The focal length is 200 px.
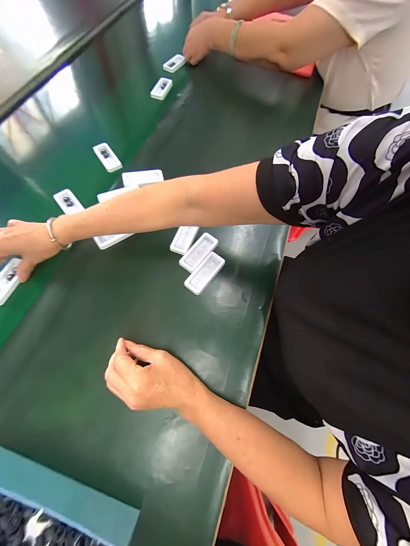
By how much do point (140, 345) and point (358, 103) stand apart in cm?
94.9

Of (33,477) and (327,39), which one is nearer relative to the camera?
(33,477)

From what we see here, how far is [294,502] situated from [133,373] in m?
0.242

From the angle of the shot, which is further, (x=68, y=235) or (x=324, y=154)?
(x=68, y=235)

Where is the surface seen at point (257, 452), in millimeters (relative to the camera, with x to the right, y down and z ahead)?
(66, 227, 249)

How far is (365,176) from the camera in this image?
17.7cm

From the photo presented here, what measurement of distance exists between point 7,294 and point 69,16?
230.8cm

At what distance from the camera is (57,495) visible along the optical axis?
0.234m

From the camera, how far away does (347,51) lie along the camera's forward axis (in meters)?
0.522

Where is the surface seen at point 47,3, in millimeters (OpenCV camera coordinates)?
(-1120, -1917, 1406)

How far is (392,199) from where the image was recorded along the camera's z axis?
17.4 centimetres

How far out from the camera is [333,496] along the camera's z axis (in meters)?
0.227

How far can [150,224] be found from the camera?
0.317 m

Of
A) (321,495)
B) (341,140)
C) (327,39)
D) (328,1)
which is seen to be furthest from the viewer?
(327,39)

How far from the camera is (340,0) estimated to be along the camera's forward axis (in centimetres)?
43.0

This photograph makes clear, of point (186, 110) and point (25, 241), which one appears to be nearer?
point (25, 241)

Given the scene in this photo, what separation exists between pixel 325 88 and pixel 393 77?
0.581 feet

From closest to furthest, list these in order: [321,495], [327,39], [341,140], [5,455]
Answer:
[341,140] → [321,495] → [5,455] → [327,39]

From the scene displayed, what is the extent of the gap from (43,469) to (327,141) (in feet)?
1.717

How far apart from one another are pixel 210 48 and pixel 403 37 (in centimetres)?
49.9

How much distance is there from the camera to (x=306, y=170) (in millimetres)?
209

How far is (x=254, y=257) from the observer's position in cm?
41.6

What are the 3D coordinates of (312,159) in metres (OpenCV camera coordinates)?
(0.111, -0.118, 0.204)
